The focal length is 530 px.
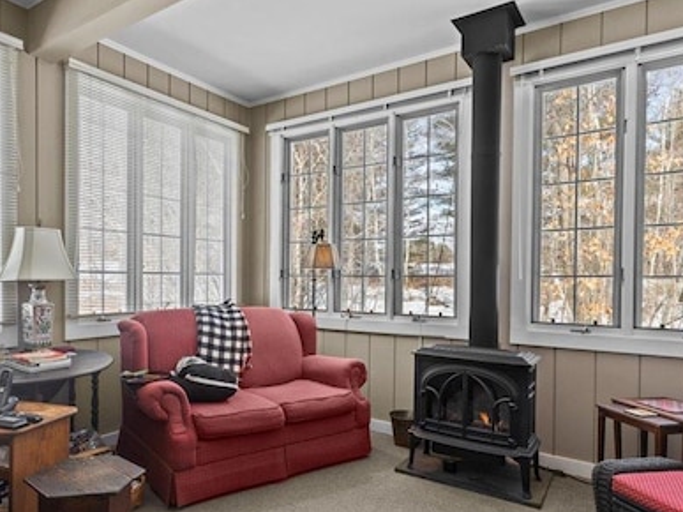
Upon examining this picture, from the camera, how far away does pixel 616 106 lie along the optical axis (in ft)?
11.6

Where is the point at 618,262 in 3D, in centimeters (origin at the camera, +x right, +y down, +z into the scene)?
(164, 5, 346)

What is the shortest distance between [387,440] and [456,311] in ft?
3.56

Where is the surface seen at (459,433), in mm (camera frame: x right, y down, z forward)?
(684, 1060, 3194)

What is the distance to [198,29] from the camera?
11.2 ft

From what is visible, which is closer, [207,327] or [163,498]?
[163,498]

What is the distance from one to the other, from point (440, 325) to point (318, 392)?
3.66ft

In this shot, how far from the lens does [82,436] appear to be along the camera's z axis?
2.50m

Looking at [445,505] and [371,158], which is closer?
[445,505]

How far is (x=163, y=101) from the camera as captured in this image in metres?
3.91

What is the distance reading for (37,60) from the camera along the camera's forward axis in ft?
9.92

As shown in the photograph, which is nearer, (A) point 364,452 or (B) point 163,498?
(B) point 163,498

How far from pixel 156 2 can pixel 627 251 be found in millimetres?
3011

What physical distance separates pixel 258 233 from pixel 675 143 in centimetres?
305

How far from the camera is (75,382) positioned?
120 inches

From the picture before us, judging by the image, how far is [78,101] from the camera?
327 cm

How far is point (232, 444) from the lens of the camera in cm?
277

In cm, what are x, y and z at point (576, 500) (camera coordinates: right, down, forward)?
(127, 135, 303)

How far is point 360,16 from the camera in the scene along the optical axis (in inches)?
135

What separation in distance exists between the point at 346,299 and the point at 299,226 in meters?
0.79

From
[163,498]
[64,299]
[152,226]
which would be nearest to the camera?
[163,498]

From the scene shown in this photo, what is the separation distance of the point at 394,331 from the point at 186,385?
5.91 ft

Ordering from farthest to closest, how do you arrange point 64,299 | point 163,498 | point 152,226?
1. point 152,226
2. point 64,299
3. point 163,498
